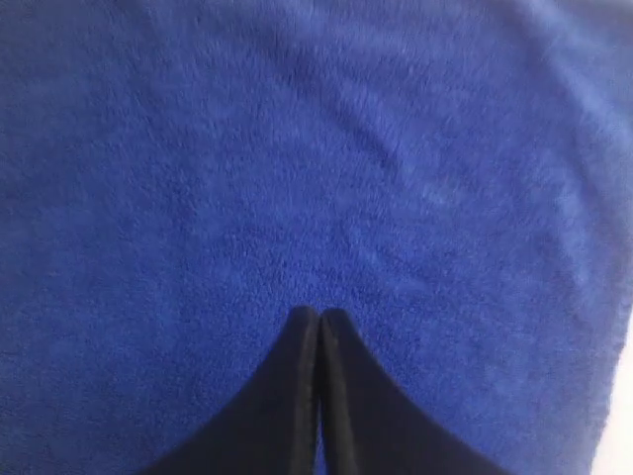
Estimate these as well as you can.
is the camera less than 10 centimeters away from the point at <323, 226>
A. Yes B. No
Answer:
B. No
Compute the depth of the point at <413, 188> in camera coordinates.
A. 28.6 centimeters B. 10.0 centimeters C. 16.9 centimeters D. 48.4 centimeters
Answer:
C. 16.9 centimeters
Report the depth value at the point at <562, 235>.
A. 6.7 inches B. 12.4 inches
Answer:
A. 6.7 inches
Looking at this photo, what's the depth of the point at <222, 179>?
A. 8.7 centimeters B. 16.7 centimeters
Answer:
B. 16.7 centimeters
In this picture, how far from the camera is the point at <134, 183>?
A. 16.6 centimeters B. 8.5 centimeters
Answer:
A. 16.6 centimeters
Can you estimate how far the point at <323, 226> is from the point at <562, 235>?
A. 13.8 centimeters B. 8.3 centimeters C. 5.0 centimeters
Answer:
B. 8.3 centimeters
